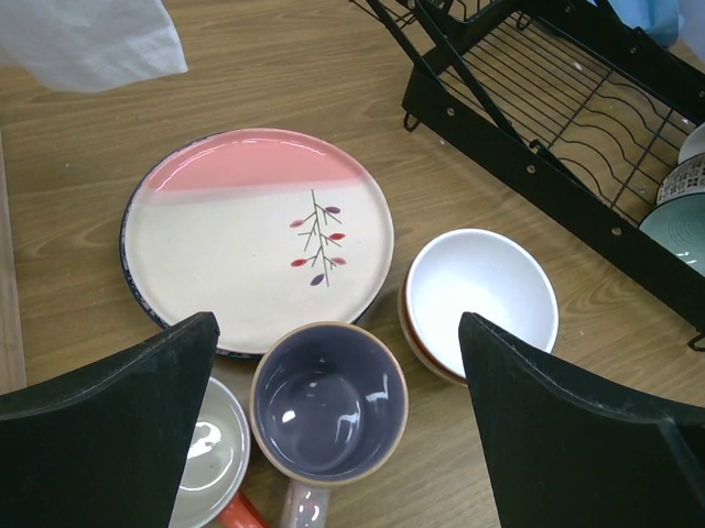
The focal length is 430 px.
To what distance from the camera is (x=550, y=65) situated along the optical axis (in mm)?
565

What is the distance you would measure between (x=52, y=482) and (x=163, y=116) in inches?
16.98

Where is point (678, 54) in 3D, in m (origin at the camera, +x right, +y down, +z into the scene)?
(0.481, -0.321, 0.637)

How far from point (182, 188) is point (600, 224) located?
37.1 cm

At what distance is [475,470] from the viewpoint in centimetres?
33.7

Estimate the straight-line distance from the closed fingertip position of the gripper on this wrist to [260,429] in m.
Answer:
0.10

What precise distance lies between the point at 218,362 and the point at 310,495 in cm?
15.3

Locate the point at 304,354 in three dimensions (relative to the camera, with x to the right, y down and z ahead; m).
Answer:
(-0.034, 0.057, 0.288)

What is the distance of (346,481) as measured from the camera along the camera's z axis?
213mm

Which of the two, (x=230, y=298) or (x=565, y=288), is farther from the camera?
(x=565, y=288)

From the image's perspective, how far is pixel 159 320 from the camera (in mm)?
300

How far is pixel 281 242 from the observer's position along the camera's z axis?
13.63 inches

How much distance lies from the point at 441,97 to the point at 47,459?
42.2 centimetres

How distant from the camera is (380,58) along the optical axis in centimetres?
51.8

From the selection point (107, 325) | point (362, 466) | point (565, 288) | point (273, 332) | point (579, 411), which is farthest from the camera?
point (565, 288)

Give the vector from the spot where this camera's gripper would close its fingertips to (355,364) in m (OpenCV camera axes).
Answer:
(0.006, 0.046, 0.142)

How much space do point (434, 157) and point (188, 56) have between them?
0.29 meters

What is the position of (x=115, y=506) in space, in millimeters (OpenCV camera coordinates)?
(-50, 49, 88)

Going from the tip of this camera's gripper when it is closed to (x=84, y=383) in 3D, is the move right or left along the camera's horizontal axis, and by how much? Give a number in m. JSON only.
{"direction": "left", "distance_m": 0.049}

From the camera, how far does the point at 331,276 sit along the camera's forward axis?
0.34 m

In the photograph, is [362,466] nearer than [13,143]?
Yes

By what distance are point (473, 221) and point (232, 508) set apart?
33.2 cm

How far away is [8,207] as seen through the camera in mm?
362

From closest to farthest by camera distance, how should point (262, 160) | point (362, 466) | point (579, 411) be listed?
point (579, 411), point (362, 466), point (262, 160)

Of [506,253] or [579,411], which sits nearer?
[579,411]

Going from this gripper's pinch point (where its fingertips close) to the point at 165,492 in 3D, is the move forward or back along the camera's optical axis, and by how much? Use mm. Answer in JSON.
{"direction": "back", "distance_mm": 38}

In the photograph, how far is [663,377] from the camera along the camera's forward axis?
399 millimetres
